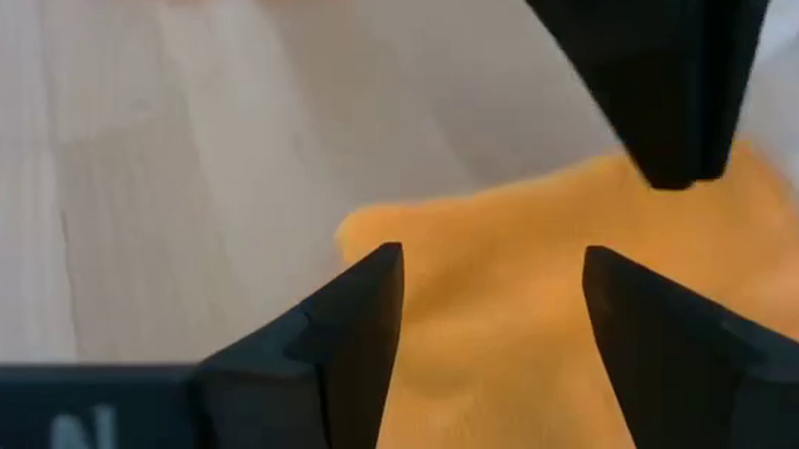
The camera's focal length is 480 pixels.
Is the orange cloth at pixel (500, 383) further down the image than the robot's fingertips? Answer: Yes.
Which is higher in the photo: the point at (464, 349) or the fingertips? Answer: The fingertips.
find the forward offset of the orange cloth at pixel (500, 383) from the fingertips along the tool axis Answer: 0.026 meters.
